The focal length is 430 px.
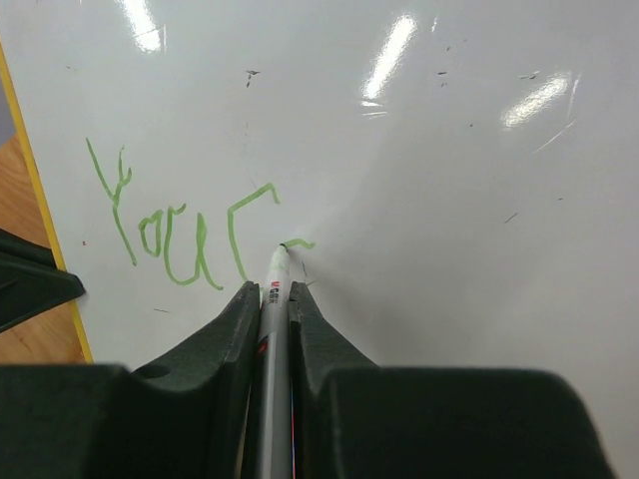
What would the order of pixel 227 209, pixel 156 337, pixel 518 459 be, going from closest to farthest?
pixel 518 459
pixel 227 209
pixel 156 337

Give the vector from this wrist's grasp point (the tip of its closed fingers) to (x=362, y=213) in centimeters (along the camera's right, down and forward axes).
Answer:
(3.3, -3.0, 3.3)

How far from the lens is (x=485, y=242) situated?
0.167 metres

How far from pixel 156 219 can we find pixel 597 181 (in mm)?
184

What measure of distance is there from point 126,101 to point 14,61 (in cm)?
6.2

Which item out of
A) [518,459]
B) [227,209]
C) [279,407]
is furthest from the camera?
[227,209]

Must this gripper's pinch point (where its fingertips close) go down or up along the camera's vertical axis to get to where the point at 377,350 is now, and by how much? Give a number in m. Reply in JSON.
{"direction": "down", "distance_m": 0.034}

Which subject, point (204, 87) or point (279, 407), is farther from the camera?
point (204, 87)

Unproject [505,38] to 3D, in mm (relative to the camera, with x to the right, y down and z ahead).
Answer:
(60, -65, 141)

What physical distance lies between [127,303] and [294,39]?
16.9 centimetres

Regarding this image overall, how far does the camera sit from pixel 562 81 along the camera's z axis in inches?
5.52

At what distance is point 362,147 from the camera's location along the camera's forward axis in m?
0.170

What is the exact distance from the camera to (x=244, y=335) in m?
0.098

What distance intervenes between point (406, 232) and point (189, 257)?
10.8cm

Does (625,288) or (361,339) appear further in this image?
(361,339)

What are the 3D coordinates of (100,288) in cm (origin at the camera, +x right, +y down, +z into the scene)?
(-12.7, 2.9, 24.0)

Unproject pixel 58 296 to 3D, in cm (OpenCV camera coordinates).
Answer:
(-15.5, 3.4, 24.5)

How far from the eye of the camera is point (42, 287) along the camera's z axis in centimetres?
24.4

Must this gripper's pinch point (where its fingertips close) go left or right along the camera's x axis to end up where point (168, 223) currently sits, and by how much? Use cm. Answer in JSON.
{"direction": "left", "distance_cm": 6.0}

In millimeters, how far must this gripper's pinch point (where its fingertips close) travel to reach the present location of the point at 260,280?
62

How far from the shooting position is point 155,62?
177mm

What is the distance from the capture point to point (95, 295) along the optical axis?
24.4cm

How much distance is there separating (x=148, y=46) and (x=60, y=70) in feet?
0.164

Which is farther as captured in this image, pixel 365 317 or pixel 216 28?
pixel 365 317

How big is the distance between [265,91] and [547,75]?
100 mm

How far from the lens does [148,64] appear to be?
0.586 ft

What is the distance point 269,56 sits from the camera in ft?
0.540
